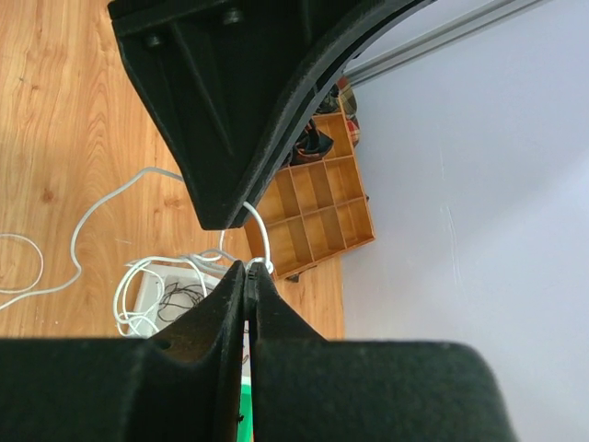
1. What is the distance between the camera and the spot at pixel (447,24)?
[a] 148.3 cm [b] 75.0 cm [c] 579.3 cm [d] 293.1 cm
b
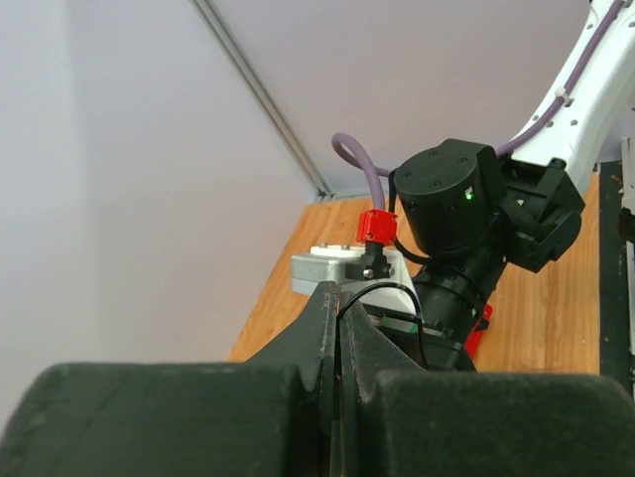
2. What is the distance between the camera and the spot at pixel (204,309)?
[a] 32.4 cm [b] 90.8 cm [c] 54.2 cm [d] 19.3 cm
b
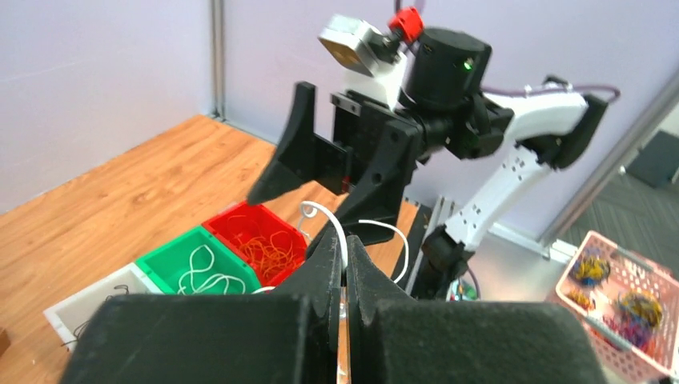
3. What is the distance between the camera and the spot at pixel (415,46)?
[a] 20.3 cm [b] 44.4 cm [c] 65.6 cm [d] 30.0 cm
d
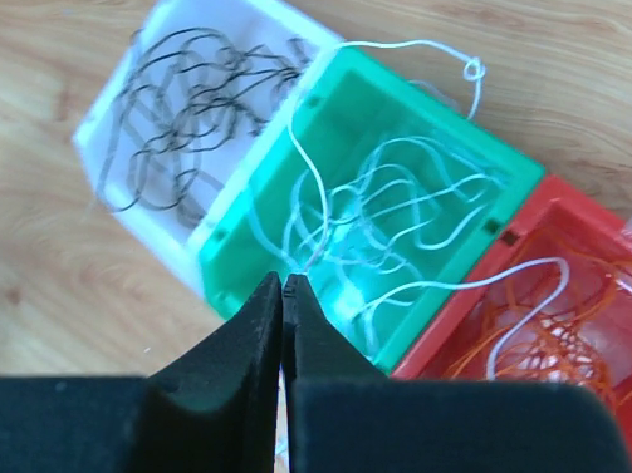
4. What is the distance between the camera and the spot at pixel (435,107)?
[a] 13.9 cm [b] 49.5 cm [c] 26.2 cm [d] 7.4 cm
c
